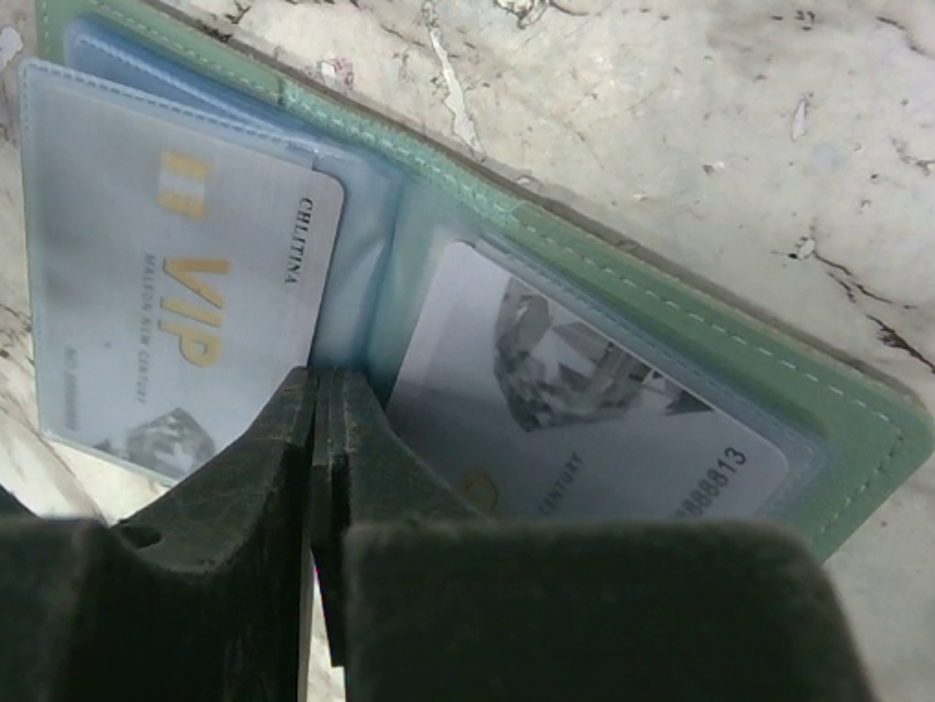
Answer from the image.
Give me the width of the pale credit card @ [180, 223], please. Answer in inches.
approx. 2.2 inches
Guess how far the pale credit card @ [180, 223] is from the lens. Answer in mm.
approx. 141 millimetres
